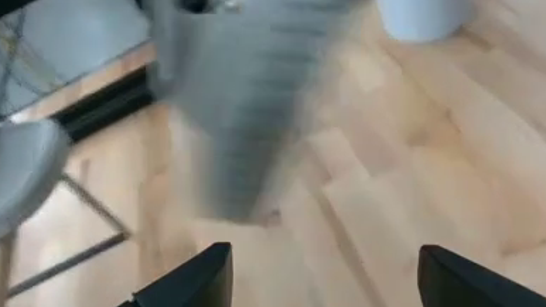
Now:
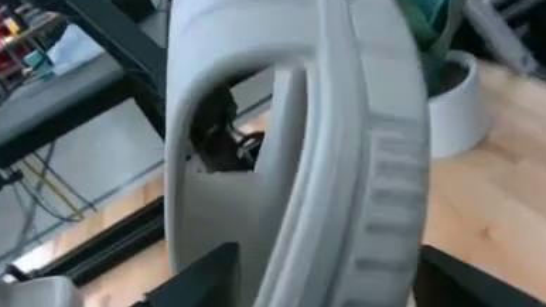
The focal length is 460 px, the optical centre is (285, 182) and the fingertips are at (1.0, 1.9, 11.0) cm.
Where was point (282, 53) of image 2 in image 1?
out of view
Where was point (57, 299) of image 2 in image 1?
[43, 140]
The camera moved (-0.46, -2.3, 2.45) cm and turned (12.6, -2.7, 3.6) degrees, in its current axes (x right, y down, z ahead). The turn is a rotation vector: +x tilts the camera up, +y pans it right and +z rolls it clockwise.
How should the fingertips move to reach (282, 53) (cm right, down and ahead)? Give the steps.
Match in image 1: out of view, so can't triangulate
Depth ≈ 9.4 cm
Right of the camera = (x - centre x) × depth / focal length = (282 - 285) × 9.4 / 460 = -0.1 cm
Down from the camera = (y - centre y) × depth / focal length = (53 - 182) × 9.4 / 460 = -2.6 cm
Offset = (right, down, depth) - fingertips = (-0.1, -2.6, 9.4) - (1.0, 1.9, 11.0) = (-1.1, -4.5, -1.6) cm
Between the fingers? no
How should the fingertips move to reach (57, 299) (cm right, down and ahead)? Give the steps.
Match in image 1: (43, 140)
Lens distortion: small
Corrected for the turn = (43, 140) rotated by (-12.6, 2.7, -3.6) degrees = (69, 256)
Parallax in y = 256 - 299 = -43 px
Pixels from centre = 256 - 182 = 74 px
Depth = (focal length × move down - pixels from centre × move ahead) / parallax = (460 × (-2.3) - 74 × 2.45) / (-43) = (-1058 - 181.3) / (-43) = -1239.3 / (-43) = 28.8 cm
Right of the camera = (x - centre x) × depth / focal length = (57 - 285) × 28.8 / 460 = -14.3 cm
Down from the camera = (y - centre y) × depth / focal length = (299 - 182) × 28.8 / 460 = 7.3 cm
Offset = (right, down, depth) - fingertips = (-14.3, 7.3, 28.8) - (1.0, 1.9, 11.0) = (-15.3, 5.4, 17.8) cm
Between the fingers? no
